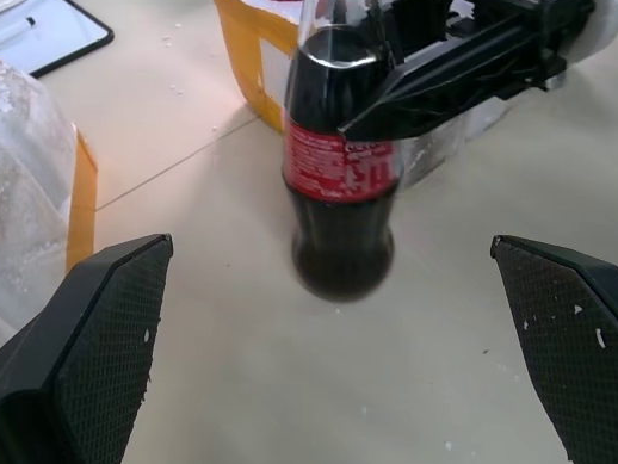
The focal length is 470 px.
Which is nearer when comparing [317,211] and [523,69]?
[523,69]

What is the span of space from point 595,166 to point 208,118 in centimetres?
26.6

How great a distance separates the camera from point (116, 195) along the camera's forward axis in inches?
12.01

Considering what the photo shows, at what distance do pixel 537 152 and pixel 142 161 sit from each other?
267 mm

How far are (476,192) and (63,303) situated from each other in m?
0.267

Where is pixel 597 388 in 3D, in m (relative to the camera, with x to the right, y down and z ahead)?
(0.042, 0.023, 0.071)

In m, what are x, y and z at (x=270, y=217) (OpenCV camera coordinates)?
(-0.024, -0.009, 0.289)

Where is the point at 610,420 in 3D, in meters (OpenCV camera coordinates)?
(0.042, 0.027, 0.068)

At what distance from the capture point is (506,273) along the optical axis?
100 millimetres

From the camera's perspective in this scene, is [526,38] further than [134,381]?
Yes

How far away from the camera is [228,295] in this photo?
25.9 cm

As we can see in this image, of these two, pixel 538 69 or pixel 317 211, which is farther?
pixel 317 211

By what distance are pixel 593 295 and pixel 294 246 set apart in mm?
209

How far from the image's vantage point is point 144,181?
1.021 feet

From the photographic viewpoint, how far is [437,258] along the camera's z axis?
268 millimetres

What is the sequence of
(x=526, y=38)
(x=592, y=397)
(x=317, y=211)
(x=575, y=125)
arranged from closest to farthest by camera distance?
(x=592, y=397), (x=526, y=38), (x=317, y=211), (x=575, y=125)

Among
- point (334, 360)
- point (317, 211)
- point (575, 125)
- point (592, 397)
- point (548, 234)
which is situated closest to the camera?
point (592, 397)

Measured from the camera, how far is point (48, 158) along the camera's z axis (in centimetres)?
24.2

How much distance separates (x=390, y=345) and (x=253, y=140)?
172 mm

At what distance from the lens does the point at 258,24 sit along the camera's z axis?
0.260 metres

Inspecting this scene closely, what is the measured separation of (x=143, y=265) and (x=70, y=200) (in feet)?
0.668

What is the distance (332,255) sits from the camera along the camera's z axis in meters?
0.235

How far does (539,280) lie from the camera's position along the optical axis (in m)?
0.087
